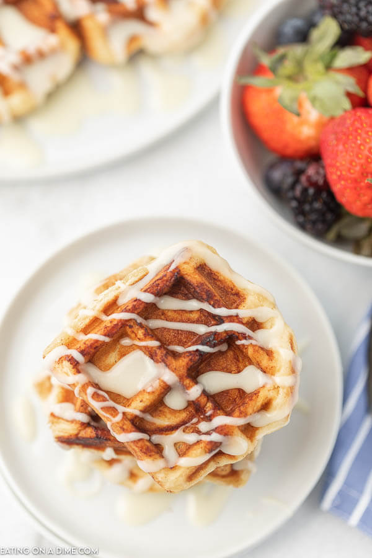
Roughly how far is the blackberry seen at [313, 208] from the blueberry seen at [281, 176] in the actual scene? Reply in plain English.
2.0 centimeters
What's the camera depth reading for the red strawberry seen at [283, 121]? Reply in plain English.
The camera is 38.6 centimeters from the red strawberry seen at [283, 121].
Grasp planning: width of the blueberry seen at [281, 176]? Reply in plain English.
It's about 1.5 centimeters across.
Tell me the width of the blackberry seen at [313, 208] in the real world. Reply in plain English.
2.2 centimeters or so.
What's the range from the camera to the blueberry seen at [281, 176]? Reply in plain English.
Estimated at 39.3 centimeters.
